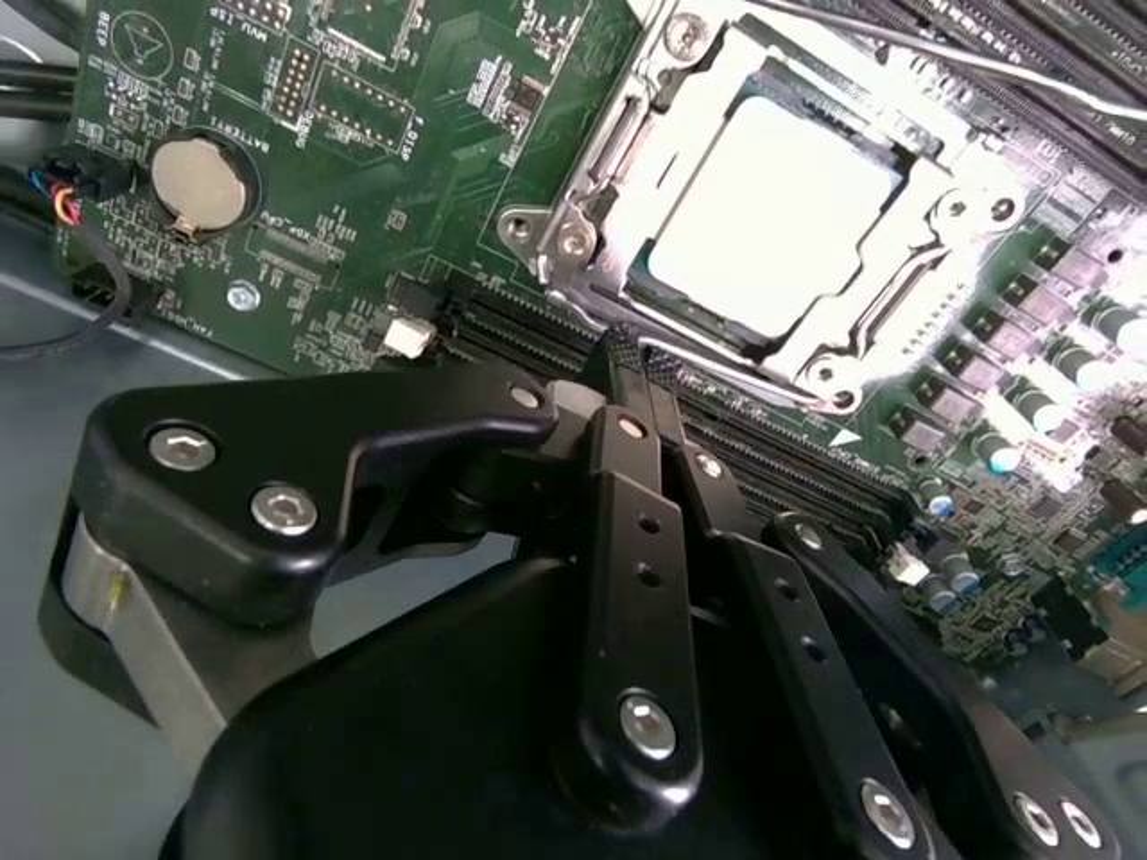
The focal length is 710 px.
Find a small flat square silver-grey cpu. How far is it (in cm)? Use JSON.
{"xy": [775, 221], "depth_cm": 15.3}
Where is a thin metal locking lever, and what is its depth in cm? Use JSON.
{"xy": [1004, 70], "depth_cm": 14.2}
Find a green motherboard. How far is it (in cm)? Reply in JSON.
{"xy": [379, 162], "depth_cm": 15.6}
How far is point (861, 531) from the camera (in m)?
0.202
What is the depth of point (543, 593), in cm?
8.3
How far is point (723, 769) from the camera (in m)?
0.070
